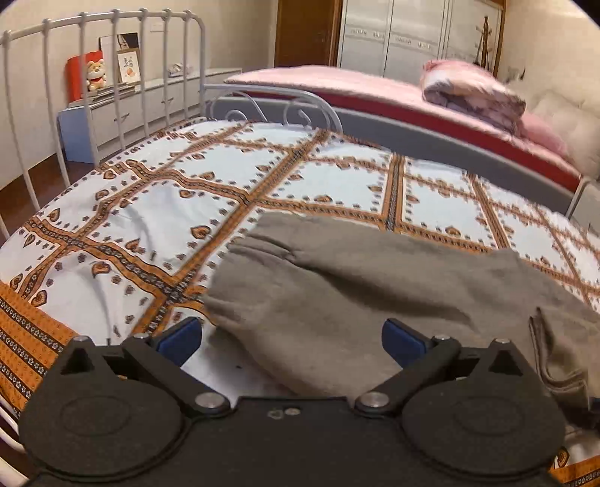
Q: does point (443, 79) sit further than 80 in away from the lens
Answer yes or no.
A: no
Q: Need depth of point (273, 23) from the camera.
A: The distance between the lens and point (273, 23) is 128.1 in.
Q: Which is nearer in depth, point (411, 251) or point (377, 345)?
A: Of point (411, 251) and point (377, 345), the shallower in depth is point (377, 345).
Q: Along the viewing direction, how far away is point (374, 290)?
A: The z-distance from the camera to point (374, 290) is 8.9 in.
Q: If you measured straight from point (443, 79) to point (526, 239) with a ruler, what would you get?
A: Straight-line distance, point (443, 79) to point (526, 239): 40.7 in.
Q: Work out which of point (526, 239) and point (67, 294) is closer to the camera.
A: Of point (526, 239) and point (67, 294), the one in front from the camera's view is point (67, 294).
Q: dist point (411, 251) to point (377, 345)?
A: As the crow flies, point (411, 251) to point (377, 345) is 4.9 in.
